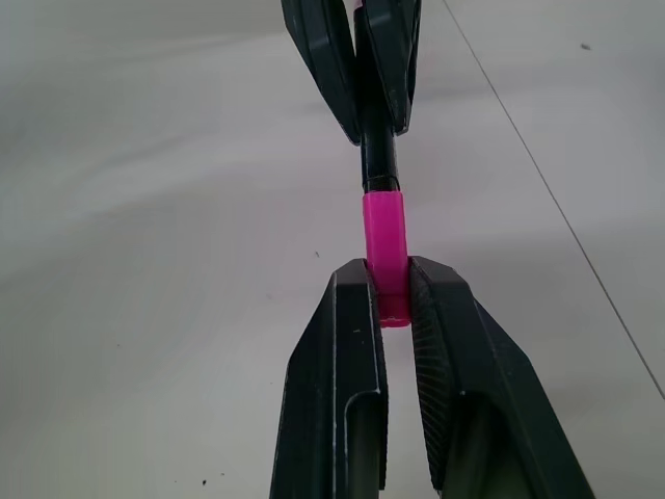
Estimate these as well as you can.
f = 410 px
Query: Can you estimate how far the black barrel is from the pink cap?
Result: 0.022 meters
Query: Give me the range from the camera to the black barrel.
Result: 0.106 meters
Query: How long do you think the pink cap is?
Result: 0.032 meters
